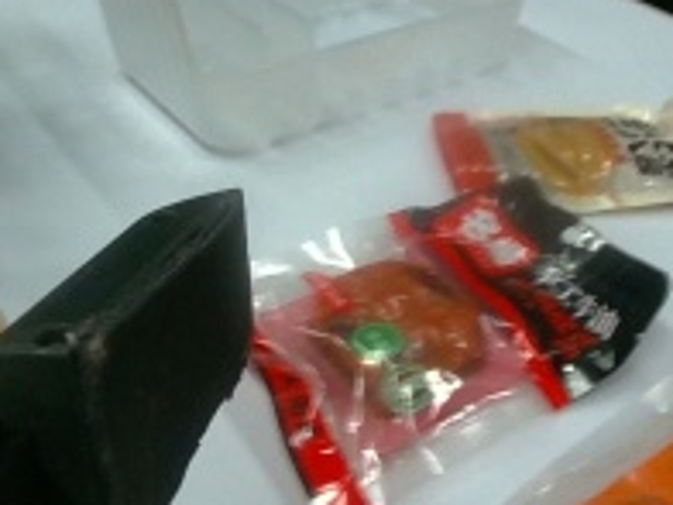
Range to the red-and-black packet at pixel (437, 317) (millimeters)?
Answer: 266
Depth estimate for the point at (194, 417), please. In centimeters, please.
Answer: 8.2
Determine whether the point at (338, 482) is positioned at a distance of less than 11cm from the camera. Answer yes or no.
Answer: No
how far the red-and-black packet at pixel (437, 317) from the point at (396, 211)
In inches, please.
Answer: 3.0
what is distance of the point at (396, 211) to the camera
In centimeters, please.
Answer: 32.9
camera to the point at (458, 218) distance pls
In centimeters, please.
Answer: 32.3
